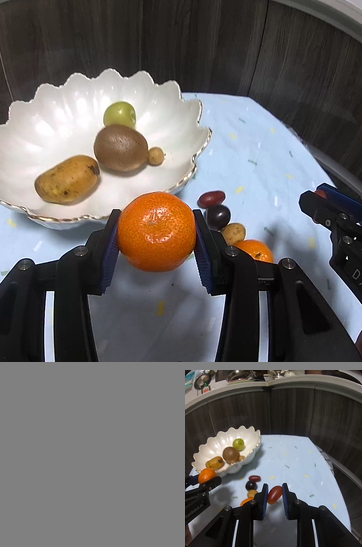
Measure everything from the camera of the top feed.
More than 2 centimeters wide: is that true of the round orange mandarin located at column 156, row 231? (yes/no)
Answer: yes
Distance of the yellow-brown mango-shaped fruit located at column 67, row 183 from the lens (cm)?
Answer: about 18.0 centimeters
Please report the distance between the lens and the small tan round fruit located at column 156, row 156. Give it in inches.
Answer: about 9.2 inches
